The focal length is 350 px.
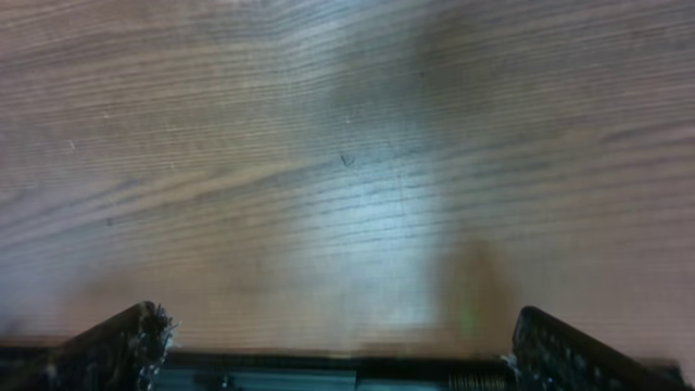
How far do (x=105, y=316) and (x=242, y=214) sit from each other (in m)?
0.23

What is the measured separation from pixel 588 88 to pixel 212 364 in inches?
15.43

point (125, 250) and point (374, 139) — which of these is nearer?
point (374, 139)

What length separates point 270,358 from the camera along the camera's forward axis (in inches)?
13.64

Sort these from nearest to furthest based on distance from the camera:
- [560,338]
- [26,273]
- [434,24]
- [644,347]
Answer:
[560,338] < [434,24] < [644,347] < [26,273]

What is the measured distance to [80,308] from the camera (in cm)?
35.8

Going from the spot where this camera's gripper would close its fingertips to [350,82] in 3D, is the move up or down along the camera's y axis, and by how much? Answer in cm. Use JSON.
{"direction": "up", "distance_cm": 9.6}

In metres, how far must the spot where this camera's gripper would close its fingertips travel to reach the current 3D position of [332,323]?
0.23

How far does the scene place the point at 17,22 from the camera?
0.664ft

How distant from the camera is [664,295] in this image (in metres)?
0.24

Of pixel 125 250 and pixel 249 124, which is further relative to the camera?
pixel 125 250

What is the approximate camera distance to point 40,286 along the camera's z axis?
1.138ft

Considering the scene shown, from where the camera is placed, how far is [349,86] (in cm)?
19.3

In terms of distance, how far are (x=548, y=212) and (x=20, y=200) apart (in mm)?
396

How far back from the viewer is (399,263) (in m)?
0.26

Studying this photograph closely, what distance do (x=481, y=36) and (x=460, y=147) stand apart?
0.195ft

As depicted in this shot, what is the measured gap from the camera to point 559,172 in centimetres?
20.1

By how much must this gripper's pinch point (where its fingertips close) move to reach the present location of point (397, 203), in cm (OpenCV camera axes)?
(3.5, -2.8, 13.5)

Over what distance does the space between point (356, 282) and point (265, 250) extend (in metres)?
0.07

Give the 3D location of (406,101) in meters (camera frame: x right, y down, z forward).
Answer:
(0.034, -0.050, 0.193)

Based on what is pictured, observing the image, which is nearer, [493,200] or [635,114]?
[635,114]

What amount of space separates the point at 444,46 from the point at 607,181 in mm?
123

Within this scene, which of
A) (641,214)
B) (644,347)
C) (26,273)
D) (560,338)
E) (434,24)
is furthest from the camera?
(26,273)

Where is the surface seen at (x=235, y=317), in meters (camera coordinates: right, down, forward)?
(-0.101, 0.115, 0.324)

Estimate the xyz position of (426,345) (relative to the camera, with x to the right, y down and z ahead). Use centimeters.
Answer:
(7.1, 13.2, 30.5)

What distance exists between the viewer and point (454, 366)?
0.28 m

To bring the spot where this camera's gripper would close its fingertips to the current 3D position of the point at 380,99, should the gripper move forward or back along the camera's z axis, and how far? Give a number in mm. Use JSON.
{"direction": "forward", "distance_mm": 100}
